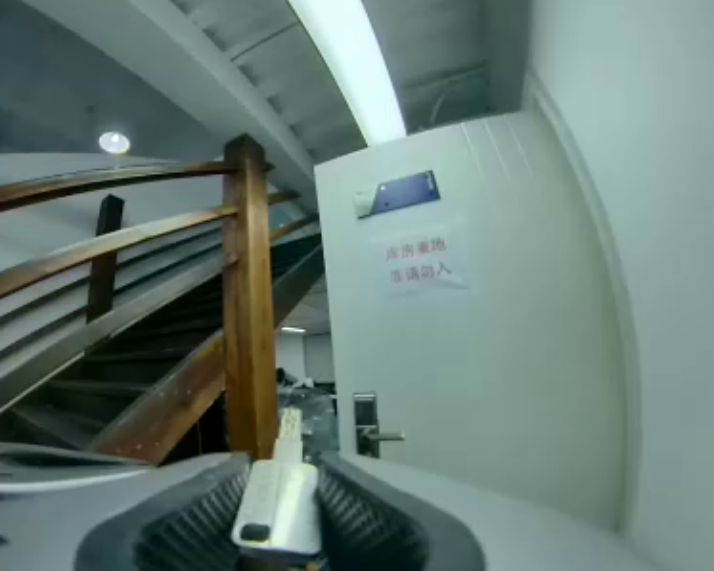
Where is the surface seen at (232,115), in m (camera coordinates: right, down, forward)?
(-0.514, -0.769, 1.112)

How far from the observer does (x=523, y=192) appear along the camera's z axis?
87.2 cm

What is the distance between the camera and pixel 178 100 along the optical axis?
3.084 ft

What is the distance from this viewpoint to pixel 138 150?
182.1 cm

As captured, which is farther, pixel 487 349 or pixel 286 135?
pixel 286 135

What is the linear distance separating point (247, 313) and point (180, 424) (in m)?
0.46

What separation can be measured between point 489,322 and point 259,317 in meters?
0.78

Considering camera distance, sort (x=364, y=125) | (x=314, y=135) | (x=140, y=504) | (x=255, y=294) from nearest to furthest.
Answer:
(x=140, y=504) < (x=255, y=294) < (x=364, y=125) < (x=314, y=135)

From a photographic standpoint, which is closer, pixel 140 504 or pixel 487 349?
pixel 140 504

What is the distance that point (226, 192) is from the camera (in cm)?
117.7

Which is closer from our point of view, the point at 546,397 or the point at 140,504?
the point at 140,504

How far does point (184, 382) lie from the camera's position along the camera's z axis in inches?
31.57

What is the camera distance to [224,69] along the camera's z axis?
98.0cm

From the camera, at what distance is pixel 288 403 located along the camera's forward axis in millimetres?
1460

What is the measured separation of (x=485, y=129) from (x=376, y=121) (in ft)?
1.58

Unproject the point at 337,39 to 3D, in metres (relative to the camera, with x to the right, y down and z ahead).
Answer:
(-0.021, -0.819, 0.823)

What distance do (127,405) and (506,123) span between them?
1.63 metres

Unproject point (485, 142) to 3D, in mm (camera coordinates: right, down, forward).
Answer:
(444, -475, 935)

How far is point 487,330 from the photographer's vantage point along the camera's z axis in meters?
0.82

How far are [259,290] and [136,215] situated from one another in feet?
5.58

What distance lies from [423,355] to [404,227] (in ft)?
1.32

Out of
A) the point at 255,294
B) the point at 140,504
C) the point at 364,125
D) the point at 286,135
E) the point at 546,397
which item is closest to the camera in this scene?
the point at 140,504

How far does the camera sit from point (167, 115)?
1639mm
